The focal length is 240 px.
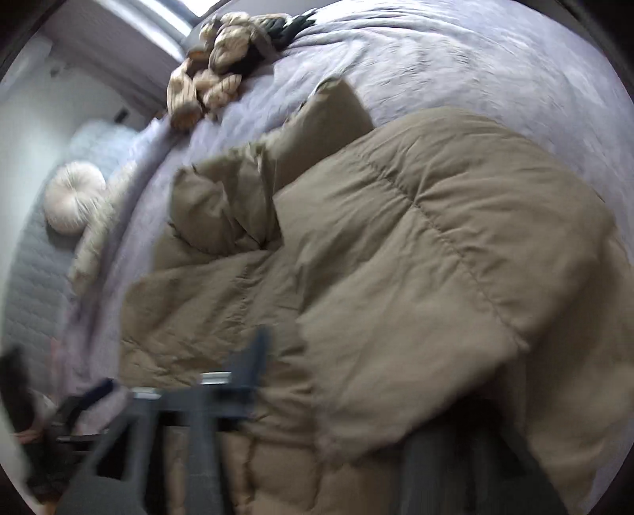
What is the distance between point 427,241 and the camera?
0.077 m

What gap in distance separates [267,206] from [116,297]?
1.793 ft

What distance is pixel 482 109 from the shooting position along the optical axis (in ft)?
0.481

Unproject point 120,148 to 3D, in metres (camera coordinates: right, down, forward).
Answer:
(-1.137, -0.731, 0.990)

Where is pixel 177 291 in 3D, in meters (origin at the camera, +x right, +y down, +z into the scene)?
(-0.126, 0.020, 0.207)

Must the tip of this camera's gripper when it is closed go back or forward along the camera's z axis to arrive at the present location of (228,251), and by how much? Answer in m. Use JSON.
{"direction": "forward", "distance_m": 0.077}

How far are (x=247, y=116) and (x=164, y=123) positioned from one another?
0.449 m

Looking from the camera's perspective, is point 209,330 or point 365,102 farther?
point 365,102

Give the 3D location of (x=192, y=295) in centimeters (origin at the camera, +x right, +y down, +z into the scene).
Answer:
(-10.1, 2.1, 19.3)

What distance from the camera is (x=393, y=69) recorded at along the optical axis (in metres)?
0.220

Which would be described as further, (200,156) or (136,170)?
(136,170)

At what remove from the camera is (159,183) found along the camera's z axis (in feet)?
1.725

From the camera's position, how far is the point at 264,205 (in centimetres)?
16.3

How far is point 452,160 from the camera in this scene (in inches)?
3.07

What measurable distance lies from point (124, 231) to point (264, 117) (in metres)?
0.526

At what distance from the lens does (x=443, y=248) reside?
0.073m

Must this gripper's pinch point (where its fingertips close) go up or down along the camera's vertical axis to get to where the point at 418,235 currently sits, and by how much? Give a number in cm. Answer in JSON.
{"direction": "up", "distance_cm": 4.9}

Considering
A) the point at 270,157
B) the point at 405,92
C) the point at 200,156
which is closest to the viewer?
the point at 270,157

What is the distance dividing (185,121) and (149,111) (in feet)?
4.977

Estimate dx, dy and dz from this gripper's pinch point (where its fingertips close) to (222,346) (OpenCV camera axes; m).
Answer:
(-0.063, 0.016, 0.029)

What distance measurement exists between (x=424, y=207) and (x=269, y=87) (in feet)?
1.487

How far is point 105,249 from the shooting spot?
0.513 metres

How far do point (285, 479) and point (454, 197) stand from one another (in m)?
0.173

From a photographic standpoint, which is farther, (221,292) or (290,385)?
(221,292)

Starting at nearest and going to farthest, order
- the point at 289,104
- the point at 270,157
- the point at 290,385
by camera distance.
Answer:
the point at 290,385, the point at 270,157, the point at 289,104

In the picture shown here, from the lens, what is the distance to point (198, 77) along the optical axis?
1.641 feet

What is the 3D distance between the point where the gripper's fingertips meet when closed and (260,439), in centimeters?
7.4
